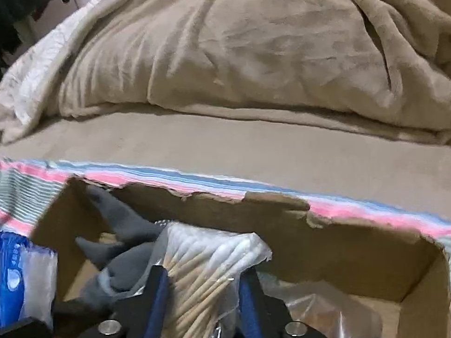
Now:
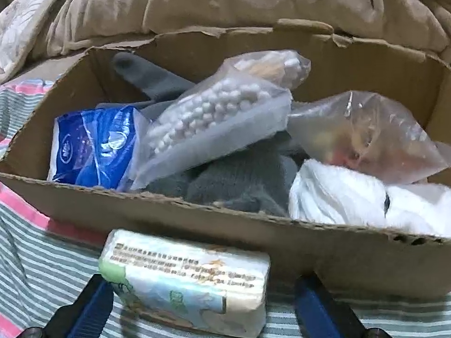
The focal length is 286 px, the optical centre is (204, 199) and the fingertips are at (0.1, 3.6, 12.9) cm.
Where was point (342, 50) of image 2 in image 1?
[317, 229]
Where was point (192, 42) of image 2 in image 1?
[161, 196]
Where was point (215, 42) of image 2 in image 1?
[182, 202]
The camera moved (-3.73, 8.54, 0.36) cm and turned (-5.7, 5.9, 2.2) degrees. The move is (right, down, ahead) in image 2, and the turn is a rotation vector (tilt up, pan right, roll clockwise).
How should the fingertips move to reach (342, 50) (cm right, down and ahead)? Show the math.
In image 1: (317, 229)
Lens distortion: too large to triangulate
Depth by eye ≈ 13.6 cm
Right of the camera ≈ 8.0 cm
Down from the camera ≈ -8.7 cm
Offset = (right, down, depth) - fingertips = (8.0, -8.7, 13.6) - (0.1, 3.6, 12.9) = (7.9, -12.3, 0.7) cm
Would the fingertips close on that exact spot? no
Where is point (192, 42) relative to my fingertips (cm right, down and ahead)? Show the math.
In image 1: (161, 196)
Lens distortion: too large to triangulate
Depth by eye ≈ 16.7 cm
Right of the camera ≈ -0.7 cm
Down from the camera ≈ -10.3 cm
Offset = (right, down, depth) - fingertips = (-0.7, -10.3, 16.7) - (0.1, 3.6, 12.9) = (-0.8, -13.9, 3.8) cm
Would the fingertips close on that exact spot? no
